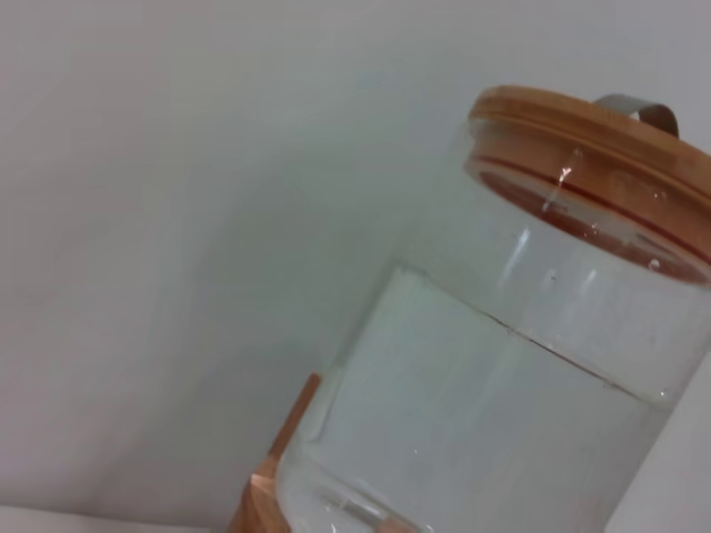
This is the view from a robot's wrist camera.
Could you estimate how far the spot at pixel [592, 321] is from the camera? It's roughly 10.4 in from the lens.
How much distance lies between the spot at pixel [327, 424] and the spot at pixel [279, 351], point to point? I'd say 5.0 in.
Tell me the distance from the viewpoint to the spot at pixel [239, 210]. About 15.4 in.
